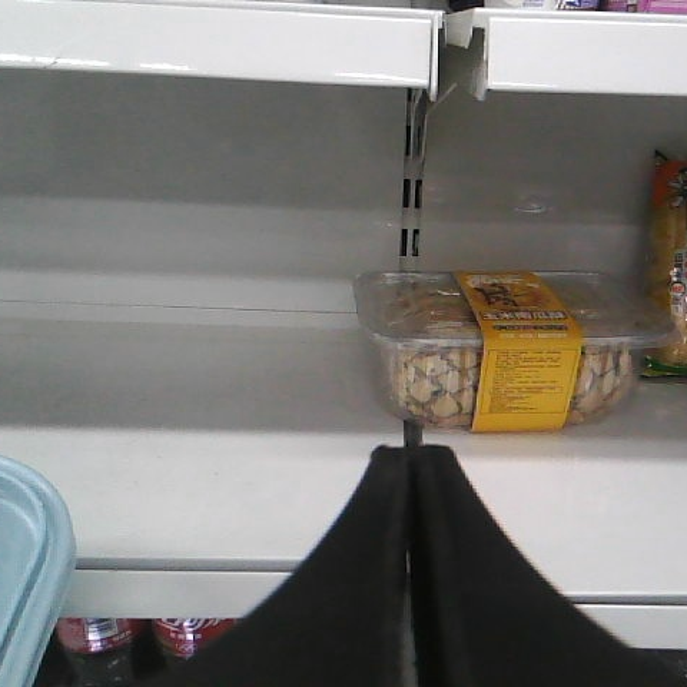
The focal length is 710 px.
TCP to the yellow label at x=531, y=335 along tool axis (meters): 0.360
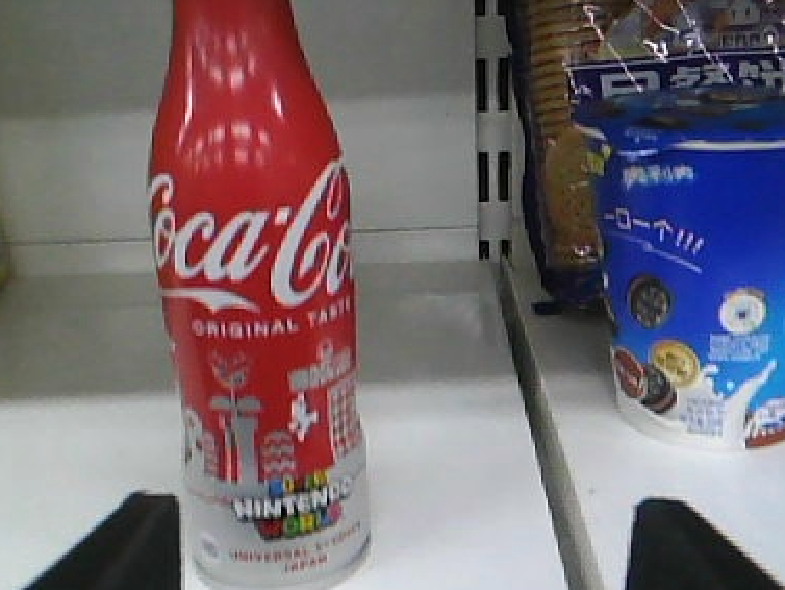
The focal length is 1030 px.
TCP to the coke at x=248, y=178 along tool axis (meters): 0.139
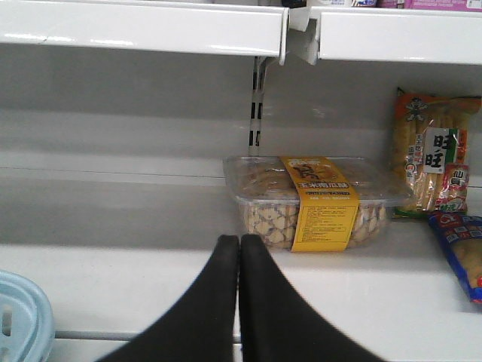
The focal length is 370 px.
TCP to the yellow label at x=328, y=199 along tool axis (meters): 0.301
